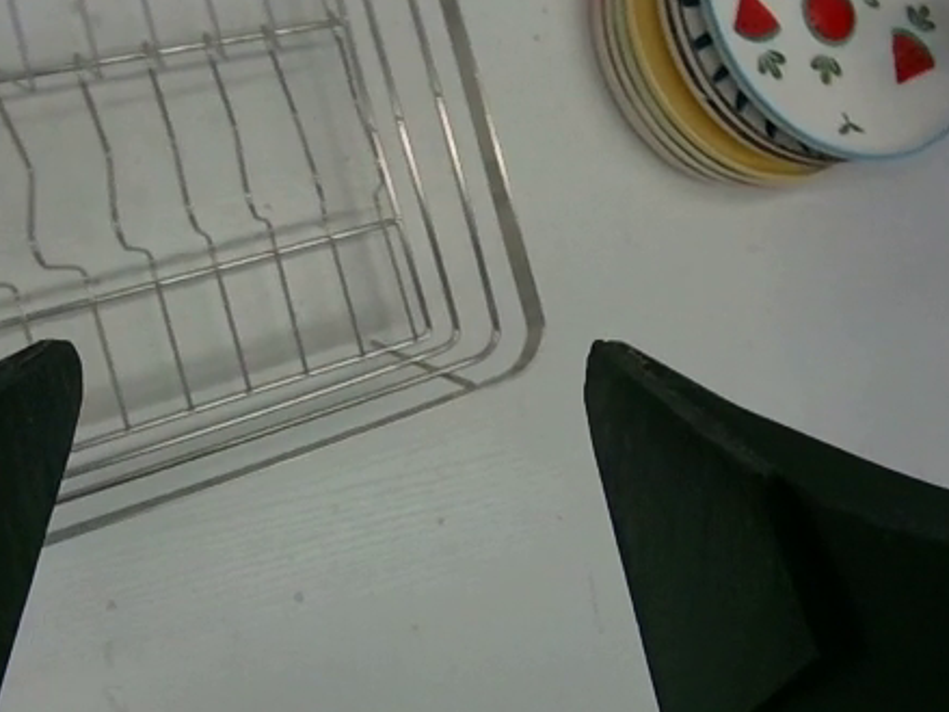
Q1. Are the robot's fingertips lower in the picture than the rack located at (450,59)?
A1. yes

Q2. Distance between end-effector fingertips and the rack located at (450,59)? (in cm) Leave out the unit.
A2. 36.7

